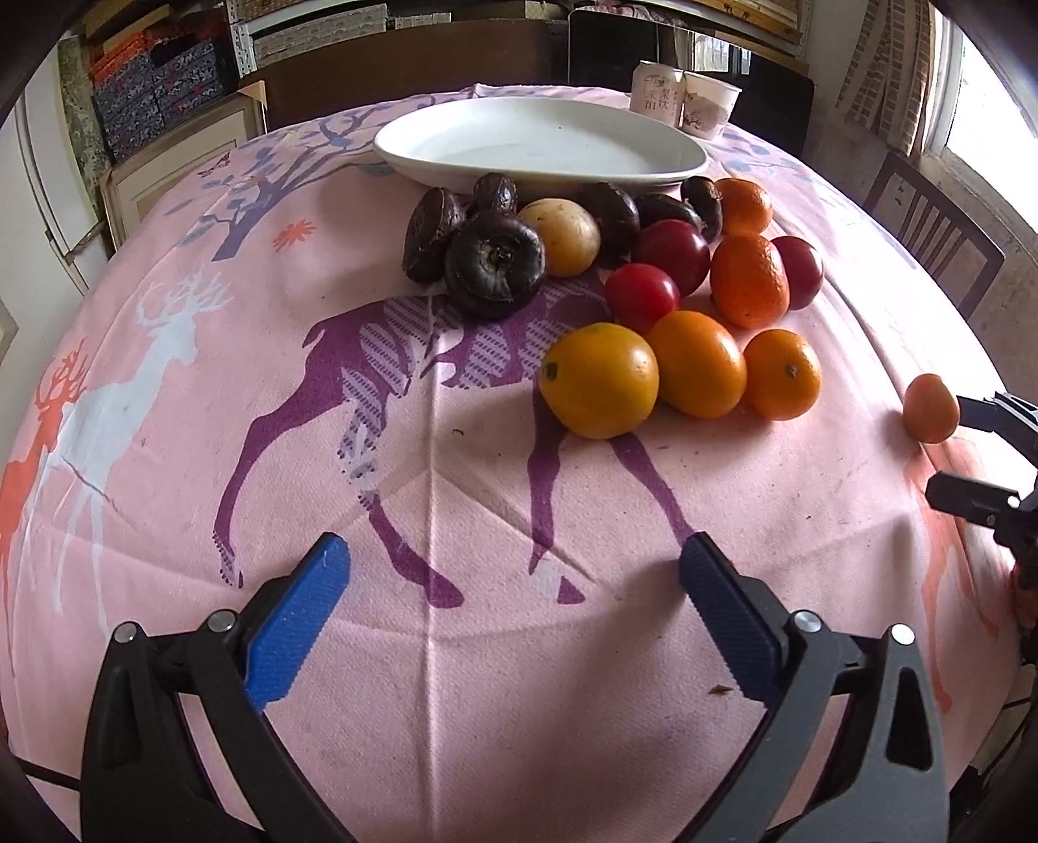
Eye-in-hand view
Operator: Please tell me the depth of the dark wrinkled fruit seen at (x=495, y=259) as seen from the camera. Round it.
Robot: roughly 6 inches
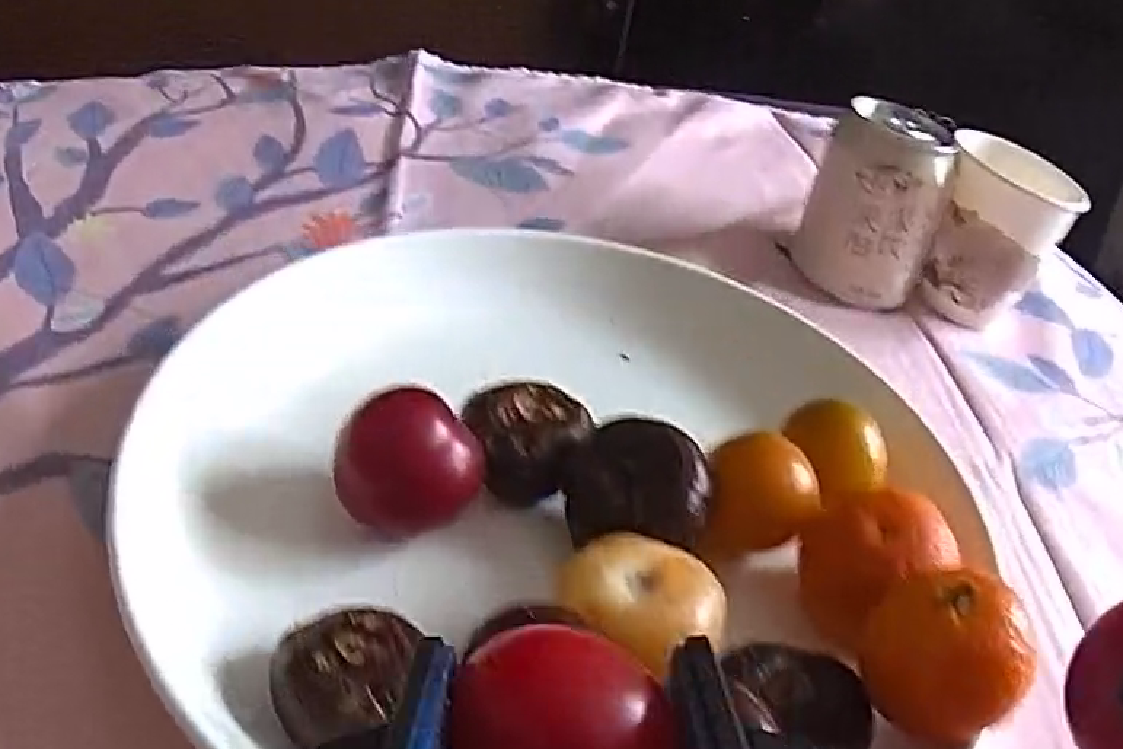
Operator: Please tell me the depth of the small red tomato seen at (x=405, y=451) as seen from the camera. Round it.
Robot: roughly 9 inches
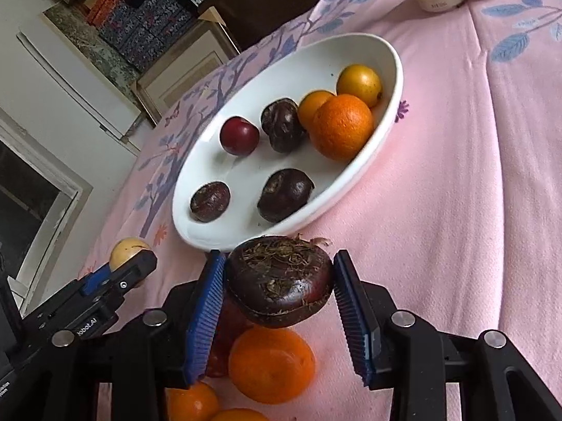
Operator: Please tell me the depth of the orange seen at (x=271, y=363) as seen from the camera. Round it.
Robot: roughly 5 inches
